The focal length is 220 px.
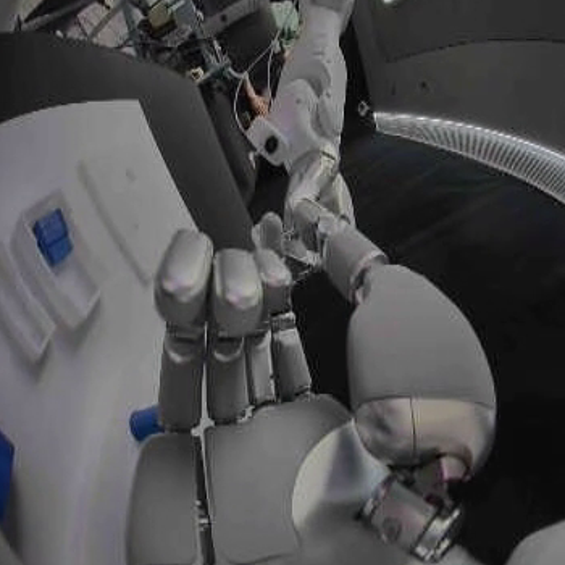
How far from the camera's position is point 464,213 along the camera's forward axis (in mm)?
1024

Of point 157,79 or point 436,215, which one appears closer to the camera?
point 157,79

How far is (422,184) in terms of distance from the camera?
1.380 m

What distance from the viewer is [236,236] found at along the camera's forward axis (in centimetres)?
55.5

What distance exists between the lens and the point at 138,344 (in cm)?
16.5

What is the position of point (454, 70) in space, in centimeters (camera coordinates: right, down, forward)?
(121.2, -125.9, 94.7)

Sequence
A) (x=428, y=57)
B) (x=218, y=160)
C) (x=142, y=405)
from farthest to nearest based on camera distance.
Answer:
(x=428, y=57) → (x=218, y=160) → (x=142, y=405)

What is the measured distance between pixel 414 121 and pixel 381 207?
105.4cm

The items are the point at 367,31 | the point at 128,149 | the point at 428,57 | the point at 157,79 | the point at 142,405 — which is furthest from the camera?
the point at 367,31

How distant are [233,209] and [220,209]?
0.104 meters

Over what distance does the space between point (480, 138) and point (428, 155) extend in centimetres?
55.5

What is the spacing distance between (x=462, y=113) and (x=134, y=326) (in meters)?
2.049

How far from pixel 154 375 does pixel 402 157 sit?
2263mm

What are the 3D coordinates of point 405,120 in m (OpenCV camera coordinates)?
(1.282, -1.400, 1.809)

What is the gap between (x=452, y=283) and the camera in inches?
34.12

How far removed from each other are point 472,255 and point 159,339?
1.314 metres

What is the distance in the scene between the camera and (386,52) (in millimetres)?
1517

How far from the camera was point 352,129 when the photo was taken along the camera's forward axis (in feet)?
8.312

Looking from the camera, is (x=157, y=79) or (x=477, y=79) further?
(x=477, y=79)

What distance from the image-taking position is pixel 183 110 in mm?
402

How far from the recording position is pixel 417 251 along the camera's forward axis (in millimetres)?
1098

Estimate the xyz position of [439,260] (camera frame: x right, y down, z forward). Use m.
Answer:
(0.850, -0.089, 0.975)

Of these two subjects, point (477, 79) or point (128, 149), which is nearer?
point (128, 149)
